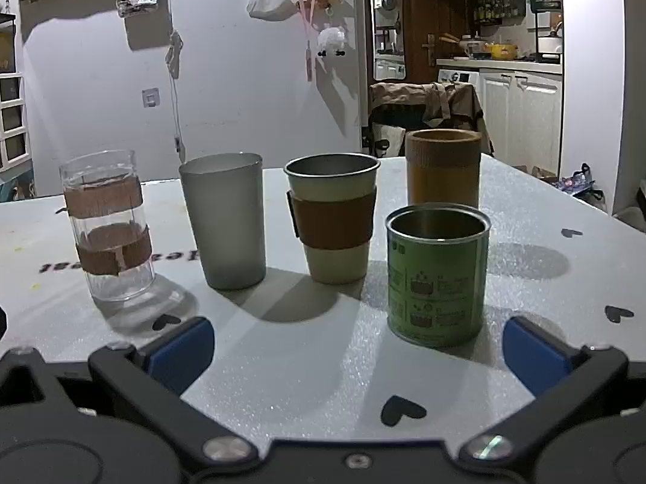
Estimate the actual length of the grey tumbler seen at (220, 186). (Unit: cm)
It's about 12.4 centimeters long.
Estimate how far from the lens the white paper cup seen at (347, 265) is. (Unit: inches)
Maybe 15.3 inches.
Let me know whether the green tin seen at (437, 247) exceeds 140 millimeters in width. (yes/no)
No.
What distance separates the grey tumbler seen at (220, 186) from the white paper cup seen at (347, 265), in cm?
Straight line: 12.8 centimeters.
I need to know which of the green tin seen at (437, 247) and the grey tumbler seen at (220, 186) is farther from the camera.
The grey tumbler is the farther one.
